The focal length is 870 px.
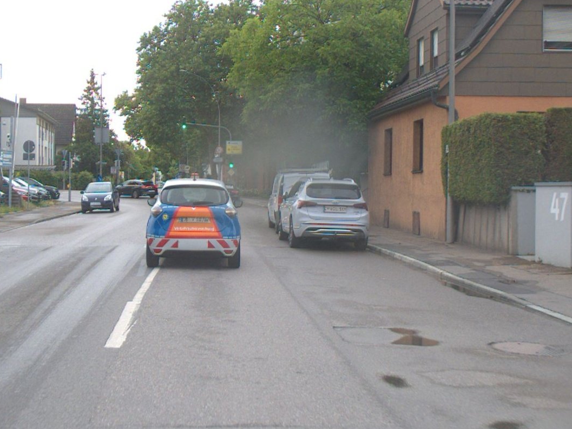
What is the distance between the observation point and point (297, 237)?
2169 cm

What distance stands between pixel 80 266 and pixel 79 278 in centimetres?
208

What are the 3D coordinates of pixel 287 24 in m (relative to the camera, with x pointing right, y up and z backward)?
(0.05, 6.59, -31.65)

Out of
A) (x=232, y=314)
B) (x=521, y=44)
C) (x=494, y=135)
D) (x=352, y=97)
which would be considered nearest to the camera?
(x=232, y=314)

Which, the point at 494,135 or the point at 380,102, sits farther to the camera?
the point at 380,102

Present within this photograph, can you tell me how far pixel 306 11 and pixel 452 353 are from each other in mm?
28362

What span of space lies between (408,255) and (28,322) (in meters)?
10.8

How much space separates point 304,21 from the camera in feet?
109

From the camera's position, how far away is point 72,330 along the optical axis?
9000mm

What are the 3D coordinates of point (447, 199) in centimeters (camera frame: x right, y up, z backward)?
(417, 39, -2306)

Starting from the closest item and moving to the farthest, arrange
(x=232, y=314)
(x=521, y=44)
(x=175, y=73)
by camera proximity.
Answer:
(x=232, y=314)
(x=521, y=44)
(x=175, y=73)

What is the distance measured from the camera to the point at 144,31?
2892 inches

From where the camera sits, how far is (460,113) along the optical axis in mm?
22956

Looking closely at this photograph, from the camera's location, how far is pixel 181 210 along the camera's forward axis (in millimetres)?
14891

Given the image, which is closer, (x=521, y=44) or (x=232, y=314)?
(x=232, y=314)

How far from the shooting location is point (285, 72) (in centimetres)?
3530

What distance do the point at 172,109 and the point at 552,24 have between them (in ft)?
168

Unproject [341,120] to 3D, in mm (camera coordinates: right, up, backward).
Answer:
(1956, 3201, -31417)

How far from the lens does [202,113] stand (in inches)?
2954

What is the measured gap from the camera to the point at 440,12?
26.2 meters

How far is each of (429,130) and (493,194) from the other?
5848mm

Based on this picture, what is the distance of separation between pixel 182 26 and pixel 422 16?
5191 centimetres

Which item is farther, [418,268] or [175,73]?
[175,73]
